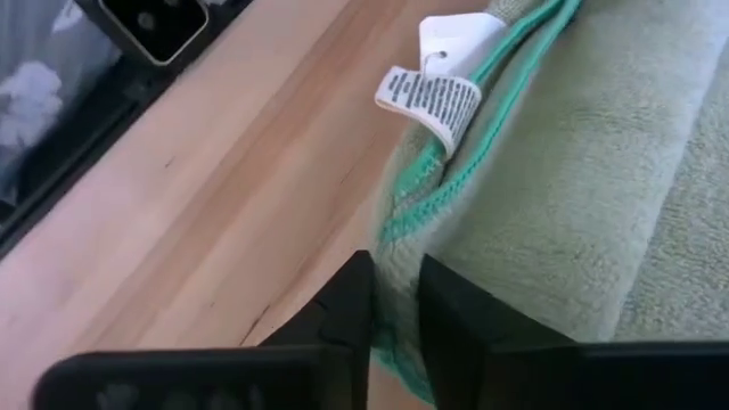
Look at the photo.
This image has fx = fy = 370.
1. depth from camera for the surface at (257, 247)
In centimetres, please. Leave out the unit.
14.8
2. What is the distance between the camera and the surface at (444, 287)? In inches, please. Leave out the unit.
3.2
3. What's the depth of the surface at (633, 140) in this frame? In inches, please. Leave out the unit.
4.6
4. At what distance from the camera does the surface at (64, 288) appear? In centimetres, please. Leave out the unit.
15.9
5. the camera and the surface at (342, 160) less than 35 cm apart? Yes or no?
yes
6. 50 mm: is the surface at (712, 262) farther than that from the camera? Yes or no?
yes
